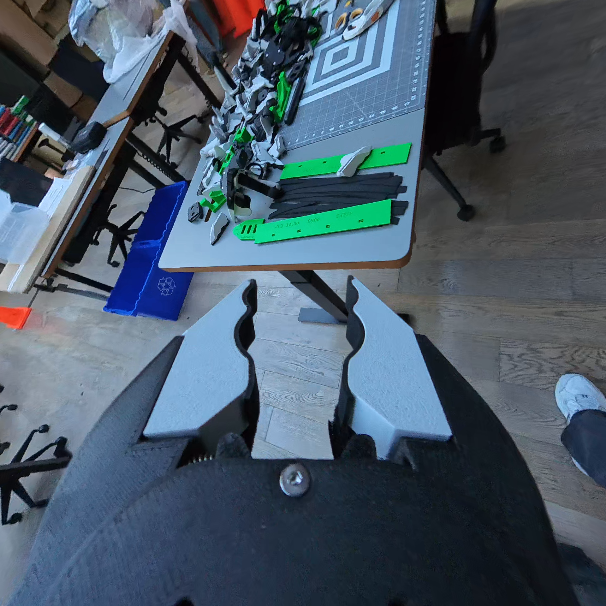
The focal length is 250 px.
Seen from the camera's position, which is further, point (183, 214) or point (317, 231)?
point (183, 214)

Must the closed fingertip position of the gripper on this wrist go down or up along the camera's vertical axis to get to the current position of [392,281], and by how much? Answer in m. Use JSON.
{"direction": "up", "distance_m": 0.090}

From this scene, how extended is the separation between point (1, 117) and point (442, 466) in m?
4.93

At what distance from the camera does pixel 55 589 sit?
3.9 centimetres

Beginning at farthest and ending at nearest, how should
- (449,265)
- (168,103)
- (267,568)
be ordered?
1. (168,103)
2. (449,265)
3. (267,568)

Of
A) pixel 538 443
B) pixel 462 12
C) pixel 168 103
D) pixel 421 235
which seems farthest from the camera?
pixel 168 103

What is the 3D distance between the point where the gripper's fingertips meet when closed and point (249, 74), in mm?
1121

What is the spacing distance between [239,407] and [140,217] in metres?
3.37

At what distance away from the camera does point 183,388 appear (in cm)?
7.3

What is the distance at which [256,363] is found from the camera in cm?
142.1

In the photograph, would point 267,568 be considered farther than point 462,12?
No

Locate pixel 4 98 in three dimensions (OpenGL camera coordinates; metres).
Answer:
(-5.749, 3.937, -4.898)

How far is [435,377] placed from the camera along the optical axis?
76 mm

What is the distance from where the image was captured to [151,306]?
1.71 meters

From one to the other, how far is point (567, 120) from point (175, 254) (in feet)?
5.59

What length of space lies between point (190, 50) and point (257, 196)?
2.55 m

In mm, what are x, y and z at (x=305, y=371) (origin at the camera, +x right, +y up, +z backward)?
(15, -343, -1269)

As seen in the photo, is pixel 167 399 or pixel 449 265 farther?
pixel 449 265

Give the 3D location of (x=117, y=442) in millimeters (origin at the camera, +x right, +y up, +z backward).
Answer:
(-44, -33, -60)

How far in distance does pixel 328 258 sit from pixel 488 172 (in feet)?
3.89

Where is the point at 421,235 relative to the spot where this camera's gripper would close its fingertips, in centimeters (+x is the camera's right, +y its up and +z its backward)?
(57.5, 31.1, -107.9)

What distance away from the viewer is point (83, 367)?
224.6 cm

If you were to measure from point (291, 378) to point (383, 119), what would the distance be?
3.608 ft

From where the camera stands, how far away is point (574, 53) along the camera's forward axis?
3.910ft

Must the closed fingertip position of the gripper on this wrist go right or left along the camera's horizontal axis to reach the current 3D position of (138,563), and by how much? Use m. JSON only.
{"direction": "left", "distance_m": 0.026}

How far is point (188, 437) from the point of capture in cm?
6.2

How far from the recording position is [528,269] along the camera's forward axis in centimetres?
98.7
